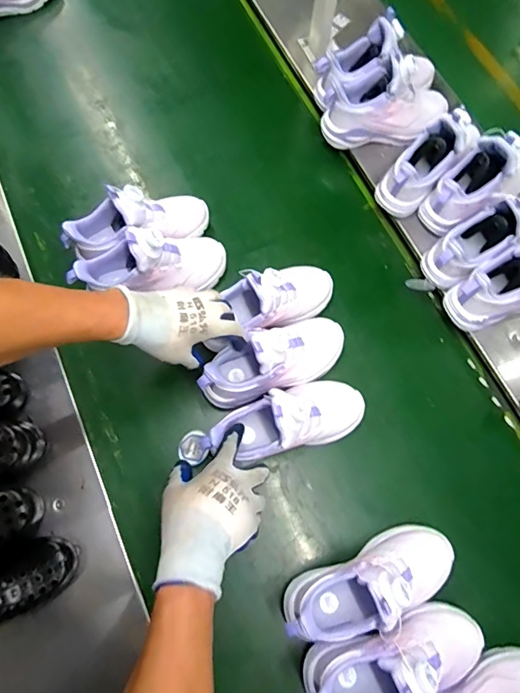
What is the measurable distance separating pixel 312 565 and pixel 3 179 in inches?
31.61

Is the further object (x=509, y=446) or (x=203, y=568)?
(x=509, y=446)

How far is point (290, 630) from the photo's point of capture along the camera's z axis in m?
0.498

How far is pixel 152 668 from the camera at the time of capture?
1.132 ft

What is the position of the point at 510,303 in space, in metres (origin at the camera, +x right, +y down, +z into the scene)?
(0.350, -0.061, 0.622)

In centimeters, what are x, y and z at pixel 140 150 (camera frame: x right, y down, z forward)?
(-22.3, -36.4, 81.7)

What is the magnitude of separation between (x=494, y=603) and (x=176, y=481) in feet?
1.513

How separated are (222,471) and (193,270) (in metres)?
0.322

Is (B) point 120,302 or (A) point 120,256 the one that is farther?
(A) point 120,256

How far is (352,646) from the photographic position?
20.24 inches

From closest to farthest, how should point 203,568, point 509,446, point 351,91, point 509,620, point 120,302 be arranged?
point 203,568, point 120,302, point 509,620, point 509,446, point 351,91

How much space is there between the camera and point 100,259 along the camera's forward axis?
632 millimetres

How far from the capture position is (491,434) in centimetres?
67.1

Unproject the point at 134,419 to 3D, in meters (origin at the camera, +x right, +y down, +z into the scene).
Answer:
(-0.183, 0.106, 0.642)

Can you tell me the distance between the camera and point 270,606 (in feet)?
1.898

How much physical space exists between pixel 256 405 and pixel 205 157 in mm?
497

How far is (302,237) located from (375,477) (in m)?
0.408

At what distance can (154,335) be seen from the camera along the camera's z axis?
485 millimetres

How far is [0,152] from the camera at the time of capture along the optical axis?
0.790 m

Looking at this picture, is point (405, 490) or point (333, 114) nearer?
point (405, 490)

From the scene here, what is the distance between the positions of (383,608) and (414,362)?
1.116 ft

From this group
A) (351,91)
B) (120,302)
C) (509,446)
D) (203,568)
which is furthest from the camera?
(351,91)

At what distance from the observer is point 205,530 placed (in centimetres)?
42.6
